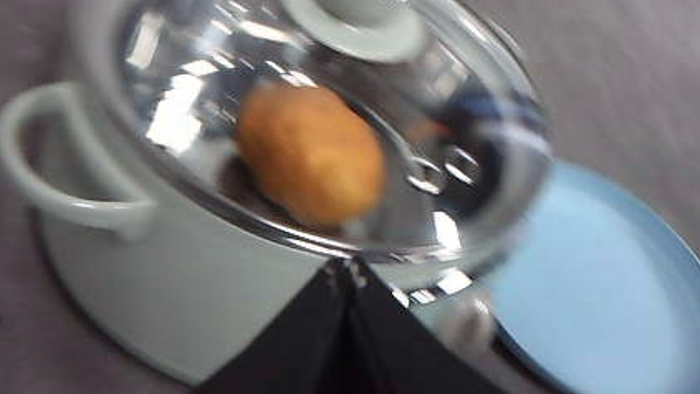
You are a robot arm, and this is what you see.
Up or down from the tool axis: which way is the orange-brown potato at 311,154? In the gripper frame, pointing straight at the orange-brown potato at 311,154 requires the gripper to move down.
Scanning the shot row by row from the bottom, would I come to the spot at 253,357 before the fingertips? Yes.
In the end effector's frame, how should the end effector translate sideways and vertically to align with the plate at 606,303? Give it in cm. The sideways and vertical offset from the gripper's axis to the plate at 606,303 is 17.4 centimetres to the right and 21.2 centimetres down.
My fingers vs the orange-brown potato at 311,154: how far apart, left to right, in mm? Seen from the wrist camera, the orange-brown potato at 311,154 is offset from the fingertips by 16 millimetres to the left.
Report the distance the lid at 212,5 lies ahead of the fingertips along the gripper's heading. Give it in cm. The fingertips would draw level with the lid at 212,5 after a forward move of 29.6 centimetres.
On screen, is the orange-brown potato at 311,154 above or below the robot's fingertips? In the image, the orange-brown potato at 311,154 is above the robot's fingertips.
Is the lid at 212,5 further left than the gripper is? Yes
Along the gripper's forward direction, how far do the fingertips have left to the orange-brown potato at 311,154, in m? The axial distance from the jaws to the orange-brown potato at 311,154 is 0.220 metres.
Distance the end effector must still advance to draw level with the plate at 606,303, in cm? The approach depth from the fingertips to the plate at 606,303 is about 31.5 centimetres.
